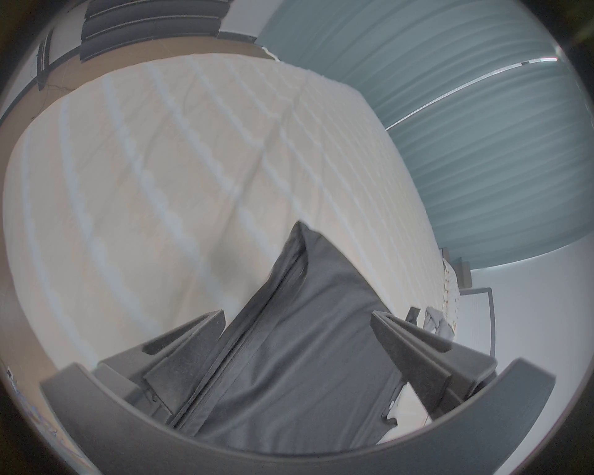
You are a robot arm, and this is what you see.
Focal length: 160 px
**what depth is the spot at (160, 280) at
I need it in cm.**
Estimated at 11.6 centimetres.

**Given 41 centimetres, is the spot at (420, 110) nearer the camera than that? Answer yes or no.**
No

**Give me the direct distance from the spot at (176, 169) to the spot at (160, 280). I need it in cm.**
Somewhere around 11.6 centimetres.

